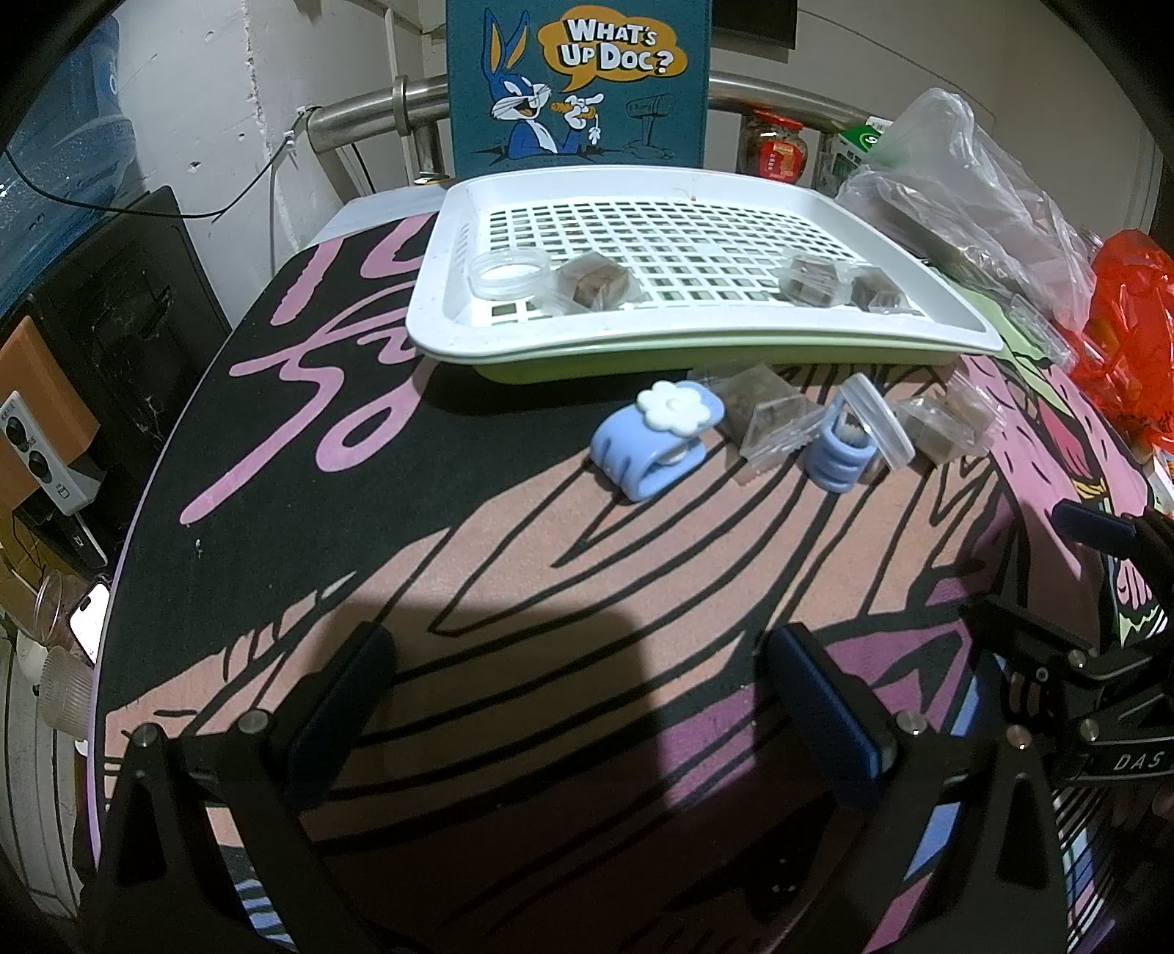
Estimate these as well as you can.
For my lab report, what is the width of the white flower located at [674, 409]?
approx. 23 millimeters
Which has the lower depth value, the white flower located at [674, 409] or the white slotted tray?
the white flower
